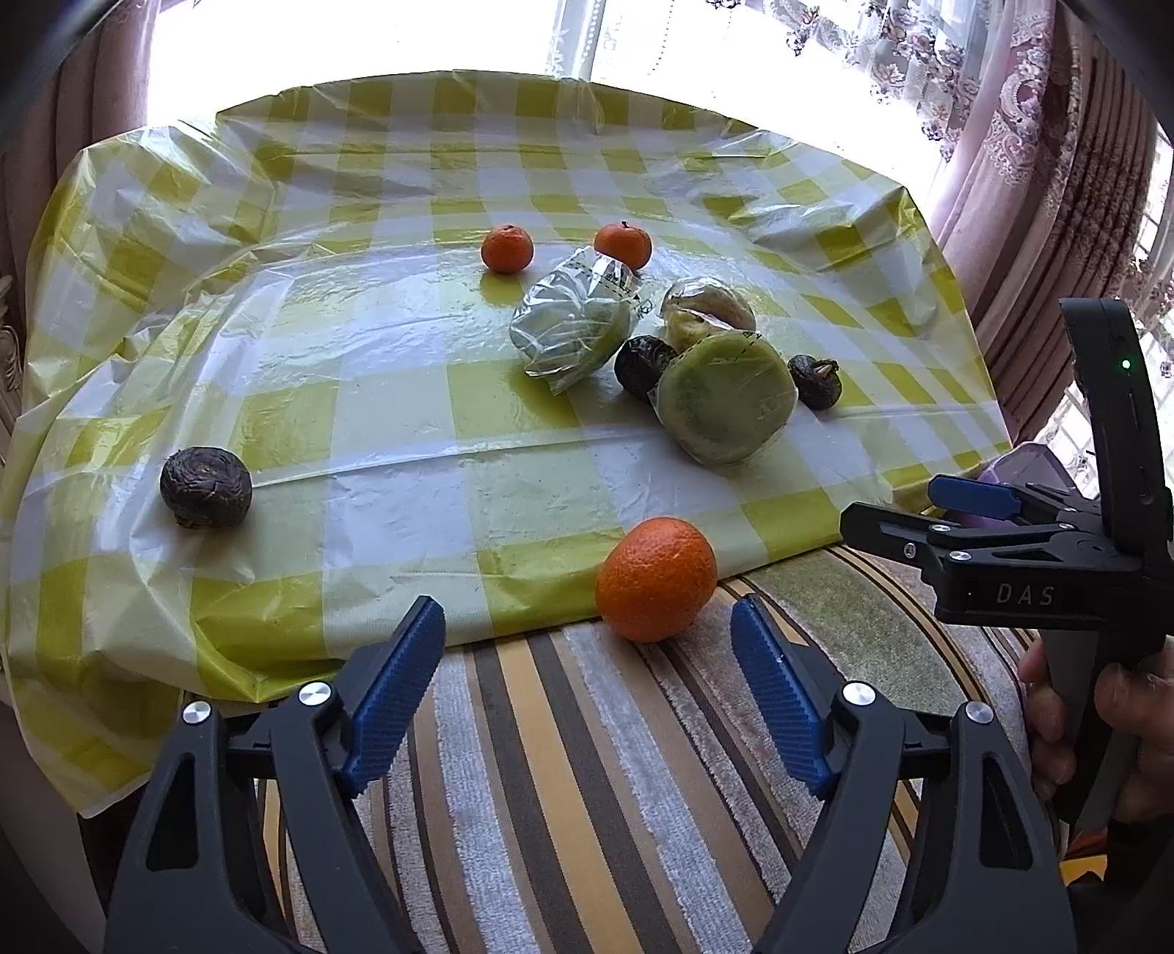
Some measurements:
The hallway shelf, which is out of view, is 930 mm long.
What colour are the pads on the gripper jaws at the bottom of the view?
Dark blue

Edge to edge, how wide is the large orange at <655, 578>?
Somewhere near 4.0 cm.

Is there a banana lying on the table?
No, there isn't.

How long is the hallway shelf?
930 mm

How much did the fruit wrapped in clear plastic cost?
The photo can't tell me that.

